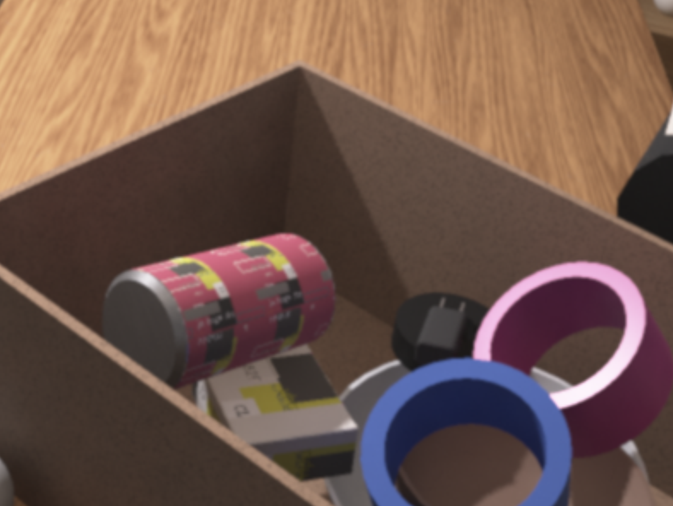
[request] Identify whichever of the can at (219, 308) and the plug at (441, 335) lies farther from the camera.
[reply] It would be the plug.
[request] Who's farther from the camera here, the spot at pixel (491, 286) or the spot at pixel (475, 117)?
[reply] I think the spot at pixel (475, 117).
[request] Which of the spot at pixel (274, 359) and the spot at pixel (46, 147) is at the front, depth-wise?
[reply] The spot at pixel (274, 359) is closer.
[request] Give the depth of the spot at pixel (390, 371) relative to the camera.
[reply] Around 73.5 centimetres.
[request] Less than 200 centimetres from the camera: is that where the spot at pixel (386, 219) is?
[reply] yes
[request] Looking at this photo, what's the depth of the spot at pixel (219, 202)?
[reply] It's roughly 81.8 centimetres from the lens.
